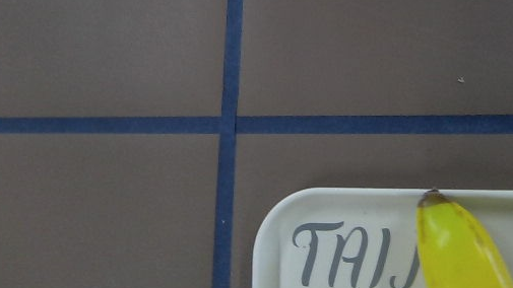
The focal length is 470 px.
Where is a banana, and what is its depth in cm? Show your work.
Location: (469, 283)
Edge pixels: (425, 279), (496, 246)
Span in the image = √((496 − 425)² + (279 − 246)²) = 78 px
Real span ≈ 3.4 cm
Distance = focal length × real span ÷ span in the image = 470 × 3.4 ÷ 78 = 20.5 cm
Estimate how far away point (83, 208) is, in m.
0.272
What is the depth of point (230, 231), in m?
0.253
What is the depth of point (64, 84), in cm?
29.3
